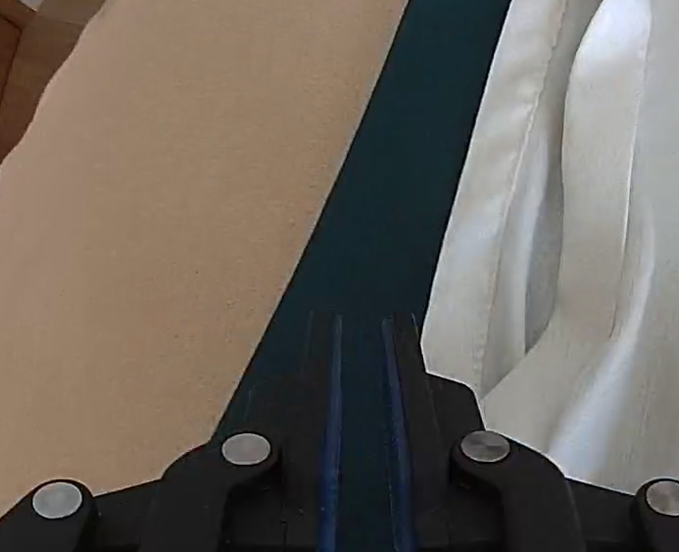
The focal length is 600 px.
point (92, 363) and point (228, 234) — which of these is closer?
point (228, 234)

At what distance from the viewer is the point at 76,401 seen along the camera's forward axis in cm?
23.9

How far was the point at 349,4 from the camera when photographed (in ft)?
0.72

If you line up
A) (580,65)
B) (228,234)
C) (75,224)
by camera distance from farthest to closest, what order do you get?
1. (75,224)
2. (228,234)
3. (580,65)

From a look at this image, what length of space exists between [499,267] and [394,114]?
2.48 inches

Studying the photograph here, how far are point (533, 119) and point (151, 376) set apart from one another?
0.16 meters

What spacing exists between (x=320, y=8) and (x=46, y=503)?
8.34 inches

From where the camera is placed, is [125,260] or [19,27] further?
[19,27]

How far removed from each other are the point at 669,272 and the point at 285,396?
0.09 metres

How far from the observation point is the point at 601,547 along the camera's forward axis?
0.07 meters

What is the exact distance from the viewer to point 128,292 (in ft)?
0.78

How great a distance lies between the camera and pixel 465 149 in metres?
0.17

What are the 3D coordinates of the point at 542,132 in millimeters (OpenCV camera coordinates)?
(56, -38, 155)

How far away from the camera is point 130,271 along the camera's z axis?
9.53 inches

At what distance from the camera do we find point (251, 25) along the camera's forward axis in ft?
0.81

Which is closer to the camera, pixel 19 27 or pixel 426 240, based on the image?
pixel 426 240

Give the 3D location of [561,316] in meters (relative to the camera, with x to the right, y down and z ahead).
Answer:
(0.052, 0.011, 0.135)

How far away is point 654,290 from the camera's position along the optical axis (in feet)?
0.41

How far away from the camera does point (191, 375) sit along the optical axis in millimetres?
208

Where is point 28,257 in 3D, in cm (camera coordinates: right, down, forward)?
(-16.6, -0.5, 29.3)

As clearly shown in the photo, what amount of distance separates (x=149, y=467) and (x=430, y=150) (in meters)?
0.15

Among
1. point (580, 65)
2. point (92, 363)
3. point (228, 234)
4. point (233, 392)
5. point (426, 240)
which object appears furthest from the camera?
point (92, 363)

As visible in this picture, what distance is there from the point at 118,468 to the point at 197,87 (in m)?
0.17
